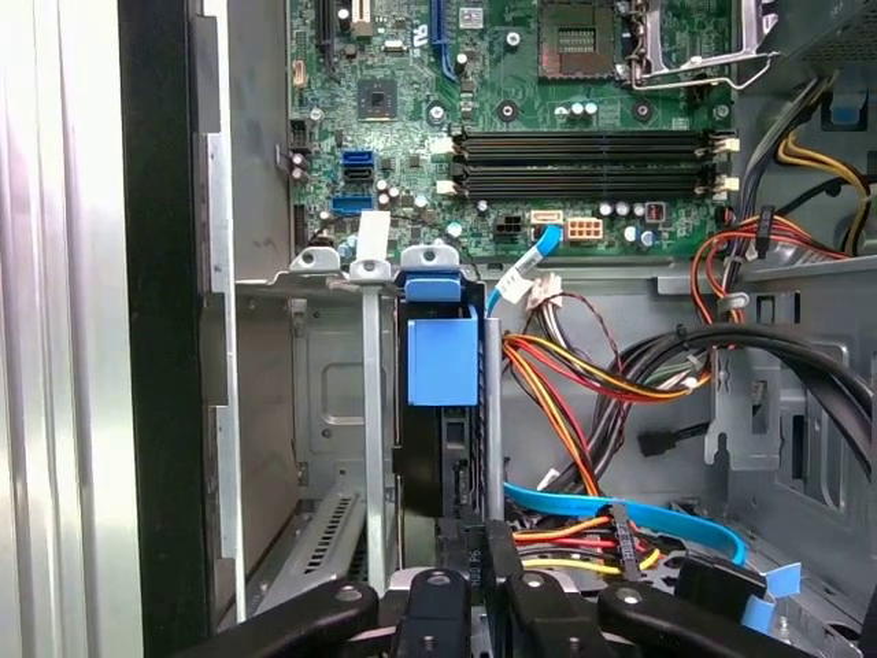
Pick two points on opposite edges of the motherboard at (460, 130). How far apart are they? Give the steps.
True size ≈ 23.9 cm
Endpoints: (291, 130), (728, 130)
Apparent size = 728 − 291 = 437 px
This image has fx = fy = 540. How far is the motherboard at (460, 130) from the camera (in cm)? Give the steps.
Distance = focal length × true size / apparent size = 540 × 23.9 / 437 = 29.5 cm
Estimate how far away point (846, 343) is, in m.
0.221
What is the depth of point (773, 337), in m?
0.239
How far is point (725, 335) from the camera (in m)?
0.256
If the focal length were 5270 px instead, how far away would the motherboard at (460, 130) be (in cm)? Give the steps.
Distance = focal length × true size / apparent size = 5270 × 23.9 / 437 = 288.2 cm
